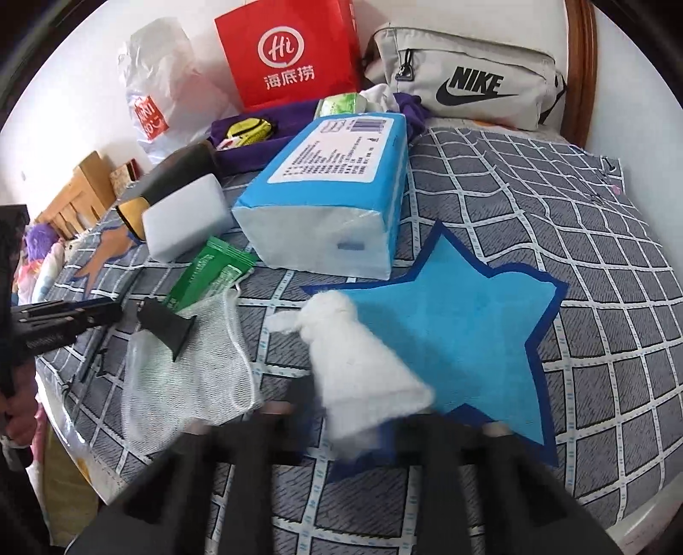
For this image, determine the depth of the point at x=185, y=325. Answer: ~14.4 centimeters
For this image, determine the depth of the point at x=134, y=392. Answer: ~13.0 centimeters
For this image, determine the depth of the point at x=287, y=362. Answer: ~13.3 centimeters
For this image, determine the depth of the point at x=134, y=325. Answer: ~16.7 centimeters
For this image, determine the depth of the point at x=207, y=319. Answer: ~15.4 centimeters
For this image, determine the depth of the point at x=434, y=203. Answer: ~19.7 centimeters
